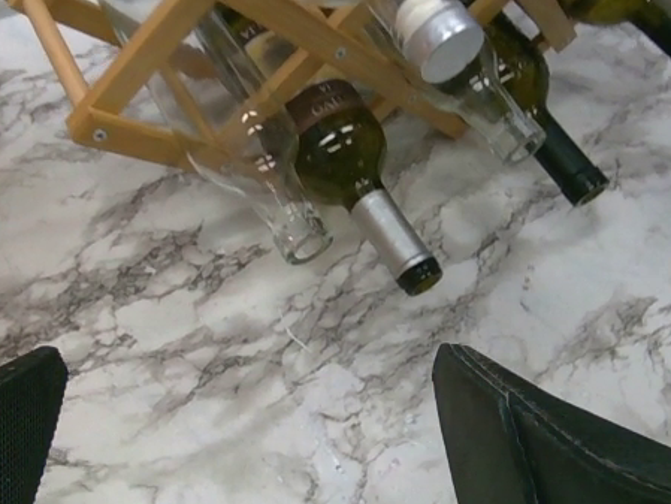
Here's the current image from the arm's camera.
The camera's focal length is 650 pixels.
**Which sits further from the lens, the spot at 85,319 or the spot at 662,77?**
the spot at 662,77

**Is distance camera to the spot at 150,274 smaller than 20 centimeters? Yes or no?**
no

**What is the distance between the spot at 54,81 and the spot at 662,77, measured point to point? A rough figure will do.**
58 centimeters

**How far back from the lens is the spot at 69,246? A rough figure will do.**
47 centimeters

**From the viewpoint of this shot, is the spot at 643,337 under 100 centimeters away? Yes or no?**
yes

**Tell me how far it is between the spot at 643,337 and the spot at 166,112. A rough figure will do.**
39 centimeters

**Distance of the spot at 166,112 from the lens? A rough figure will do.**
38 centimeters

